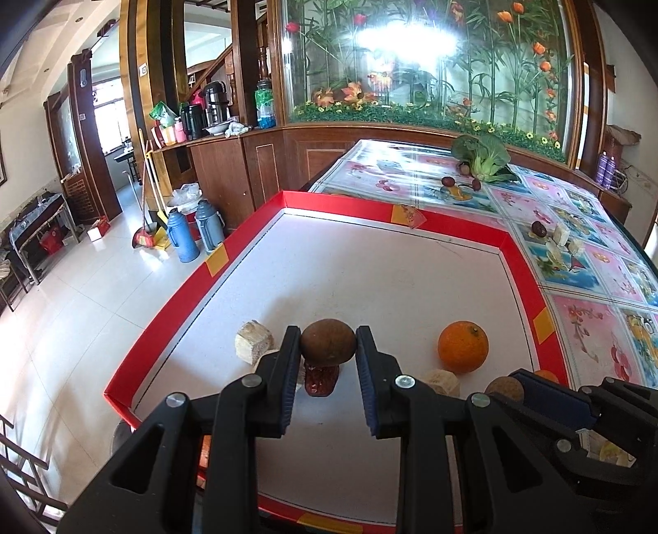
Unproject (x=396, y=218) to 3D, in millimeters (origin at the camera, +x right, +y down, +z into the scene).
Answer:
(73, -55, 253)

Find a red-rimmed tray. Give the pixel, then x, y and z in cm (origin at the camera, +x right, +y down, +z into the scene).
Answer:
(518, 263), at (18.4, -0.8, 19.1)

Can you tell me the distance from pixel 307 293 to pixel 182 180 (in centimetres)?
201.4

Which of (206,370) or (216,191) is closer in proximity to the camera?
(206,370)

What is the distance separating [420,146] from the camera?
1.979 ft

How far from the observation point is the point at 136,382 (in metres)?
0.112

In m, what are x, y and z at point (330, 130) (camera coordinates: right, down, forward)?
(0.020, -0.754, 1.208)

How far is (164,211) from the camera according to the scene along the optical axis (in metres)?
1.667

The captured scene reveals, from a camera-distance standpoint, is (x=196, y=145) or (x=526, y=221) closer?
(x=526, y=221)

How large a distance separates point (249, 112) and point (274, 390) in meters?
1.585

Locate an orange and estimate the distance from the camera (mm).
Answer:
[462,346], 121 mm

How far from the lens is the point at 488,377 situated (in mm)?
127

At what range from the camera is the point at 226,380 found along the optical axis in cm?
13.2

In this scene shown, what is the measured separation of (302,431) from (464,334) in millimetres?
102

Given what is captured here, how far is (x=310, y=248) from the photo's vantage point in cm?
23.2

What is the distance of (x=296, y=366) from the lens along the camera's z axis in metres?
0.100

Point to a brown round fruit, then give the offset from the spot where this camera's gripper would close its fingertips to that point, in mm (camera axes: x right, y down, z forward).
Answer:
(327, 341), offset (1, -4, -24)

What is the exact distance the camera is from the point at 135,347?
11.5cm

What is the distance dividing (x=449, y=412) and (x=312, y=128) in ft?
4.679

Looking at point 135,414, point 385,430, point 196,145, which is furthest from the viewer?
point 196,145

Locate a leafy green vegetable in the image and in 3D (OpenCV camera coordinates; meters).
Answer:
(483,158), at (0.314, -0.225, 0.397)

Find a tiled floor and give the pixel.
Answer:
(82, 308)
